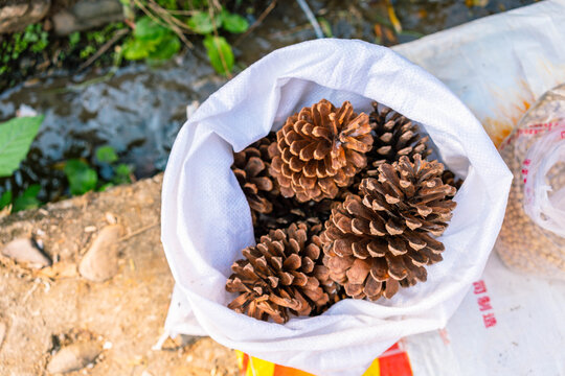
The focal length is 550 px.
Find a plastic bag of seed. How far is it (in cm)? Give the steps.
Pixel: (536, 189)
Endpoints: (532, 273), (546, 93)
Span in pixels = sqrt((546 - 532)^2 + (273 - 93)^2) = 181 px
Real span: about 20.0 cm
Distance from the camera = focal length * real span / span in pixels = 550 * 20.0 / 181 = 60.8 cm
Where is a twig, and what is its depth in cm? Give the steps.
Pixel: (104, 47)
Endpoints: (78, 70), (126, 28)
Span in pixels = sqrt((126 - 78)^2 + (70 - 28)^2) = 64 px
Real span: about 10.3 cm
Distance from the camera = focal length * real span / span in pixels = 550 * 10.3 / 64 = 88.5 cm
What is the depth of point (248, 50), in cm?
92.4
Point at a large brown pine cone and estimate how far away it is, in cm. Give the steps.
Pixel: (388, 229)
Endpoints: (344, 287), (439, 163)
Span in pixels = sqrt((439 - 344)^2 + (287 - 163)^2) = 156 px
Real span: about 15.1 cm
Distance from the camera = focal length * real span / span in pixels = 550 * 15.1 / 156 = 53.2 cm
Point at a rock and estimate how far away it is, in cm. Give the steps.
Pixel: (102, 255)
Endpoints: (90, 280), (116, 225)
Span in pixels = sqrt((116 - 90)^2 + (280 - 225)^2) = 61 px
Real span: about 7.8 cm
Distance from the camera = focal length * real span / span in pixels = 550 * 7.8 / 61 = 70.3 cm
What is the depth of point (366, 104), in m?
0.633
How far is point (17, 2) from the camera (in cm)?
78.9
